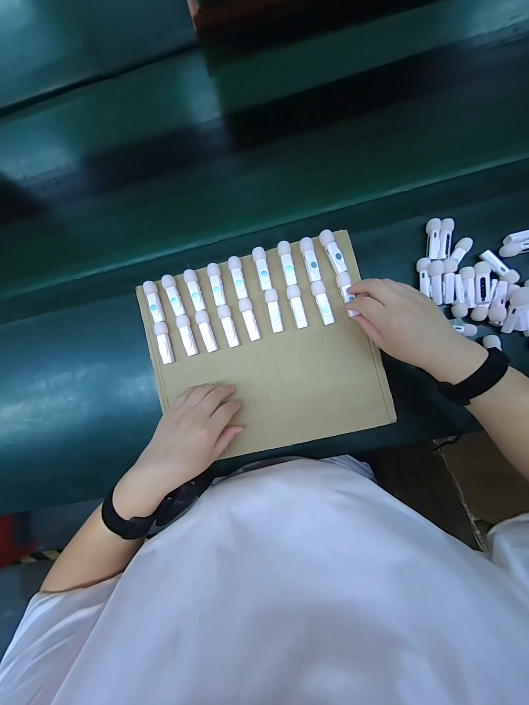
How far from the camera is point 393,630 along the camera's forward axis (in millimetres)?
161

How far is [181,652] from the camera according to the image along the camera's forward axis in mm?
162

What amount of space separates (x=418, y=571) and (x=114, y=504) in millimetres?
313

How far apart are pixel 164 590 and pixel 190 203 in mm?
559

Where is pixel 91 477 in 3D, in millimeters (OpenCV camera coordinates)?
(-323, 232, 438)

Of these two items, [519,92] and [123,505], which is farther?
[519,92]

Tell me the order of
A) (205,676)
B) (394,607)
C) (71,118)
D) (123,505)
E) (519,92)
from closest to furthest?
(205,676), (394,607), (123,505), (519,92), (71,118)

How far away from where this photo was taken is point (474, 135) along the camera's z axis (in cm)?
38.5

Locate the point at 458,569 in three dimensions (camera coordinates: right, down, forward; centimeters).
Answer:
(16.0, 17.8, 19.3)

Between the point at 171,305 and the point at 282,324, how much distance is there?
17.5 centimetres

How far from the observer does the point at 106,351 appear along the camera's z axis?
435 mm

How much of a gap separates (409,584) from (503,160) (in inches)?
22.90

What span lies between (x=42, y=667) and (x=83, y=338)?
16.13 inches

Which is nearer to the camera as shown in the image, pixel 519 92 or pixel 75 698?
pixel 75 698

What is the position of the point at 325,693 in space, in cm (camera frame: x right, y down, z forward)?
(3.5, 19.5, 13.4)

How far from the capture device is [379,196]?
1.314 ft

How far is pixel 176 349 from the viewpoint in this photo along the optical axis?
37.7 cm

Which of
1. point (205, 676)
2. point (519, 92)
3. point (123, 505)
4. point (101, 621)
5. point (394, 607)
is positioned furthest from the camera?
point (519, 92)

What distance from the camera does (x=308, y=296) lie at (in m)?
0.35

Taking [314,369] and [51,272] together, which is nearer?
[314,369]

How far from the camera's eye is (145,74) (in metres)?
0.47

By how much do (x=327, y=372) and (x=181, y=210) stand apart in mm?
412

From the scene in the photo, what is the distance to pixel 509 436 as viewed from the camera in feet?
0.82
